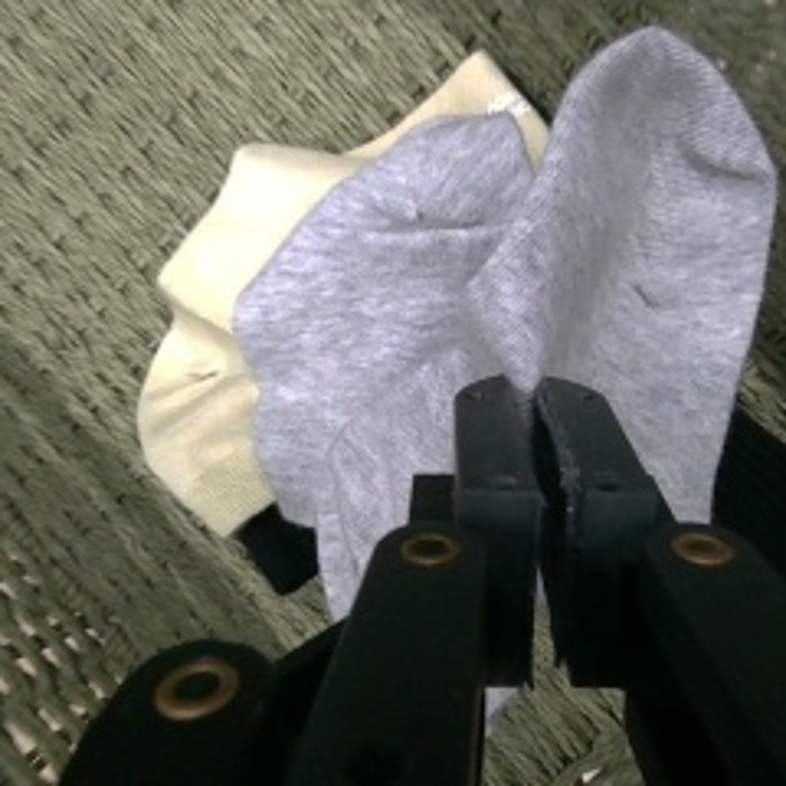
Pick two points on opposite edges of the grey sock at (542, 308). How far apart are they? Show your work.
Actual size ≈ 12.1 cm
Endpoints: (260, 384), (766, 248)
Size in the image = √((766 - 260)² + (384 - 248)²) = 524 px
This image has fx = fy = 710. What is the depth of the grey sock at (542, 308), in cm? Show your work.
Distance = focal length × actual size / size in the image = 710 × 12.1 / 524 = 16.4 cm
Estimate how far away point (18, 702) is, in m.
0.18
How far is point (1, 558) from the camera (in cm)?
21.3
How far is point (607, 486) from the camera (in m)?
0.08
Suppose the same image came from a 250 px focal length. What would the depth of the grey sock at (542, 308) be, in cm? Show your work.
Distance = focal length × actual size / size in the image = 250 × 12.1 / 524 = 5.8 cm
